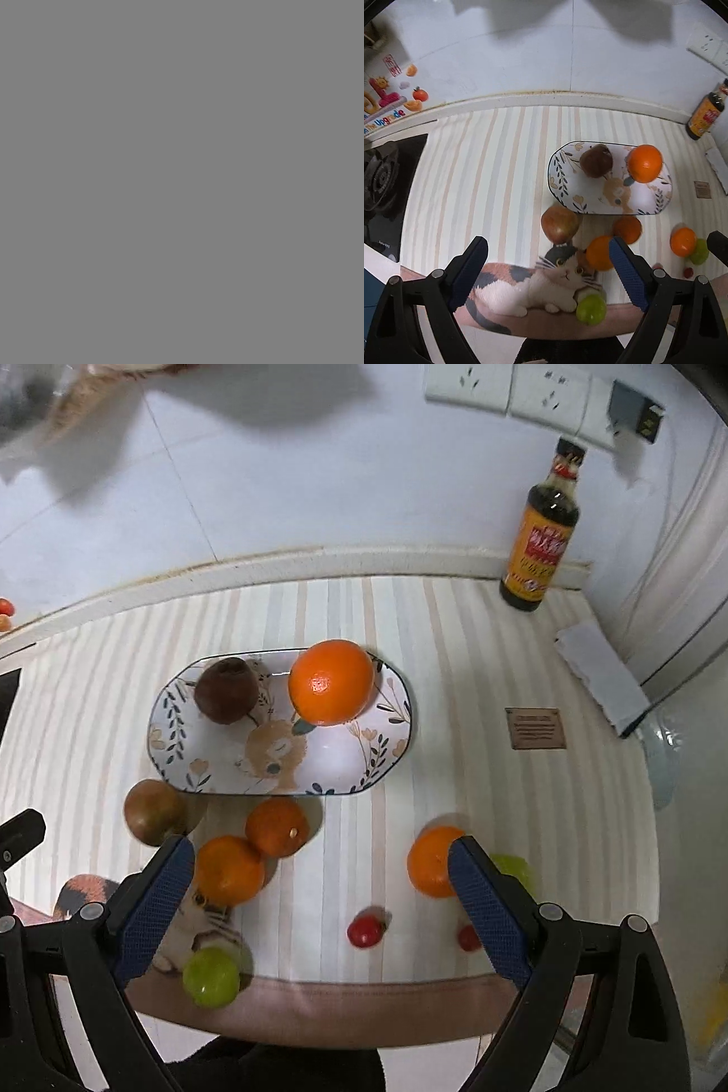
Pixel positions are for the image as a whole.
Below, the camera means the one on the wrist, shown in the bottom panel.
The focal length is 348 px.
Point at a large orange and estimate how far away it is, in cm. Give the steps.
Position in the image: (330, 681)
Edge pixels: (288, 690), (376, 674)
Size in pixels = sqrt((376 - 288)^2 + (690 - 674)^2) = 89 px
Actual size ≈ 8.0 cm
Depth = focal length * actual size / size in pixels = 348 * 8.0 / 89 = 31.3 cm
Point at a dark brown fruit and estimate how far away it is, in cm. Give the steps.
Position in the image: (227, 689)
Edge pixels: (210, 665), (243, 717)
Size in pixels = sqrt((243 - 210)^2 + (717 - 665)^2) = 62 px
Actual size ≈ 6.1 cm
Depth = focal length * actual size / size in pixels = 348 * 6.1 / 62 = 34.2 cm
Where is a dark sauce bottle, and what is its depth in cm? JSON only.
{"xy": [542, 533], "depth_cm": 26.6}
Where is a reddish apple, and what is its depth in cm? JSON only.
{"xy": [153, 813], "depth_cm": 28.8}
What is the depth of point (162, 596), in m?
0.45
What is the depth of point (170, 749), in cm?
35.5
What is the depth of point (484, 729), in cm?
33.8
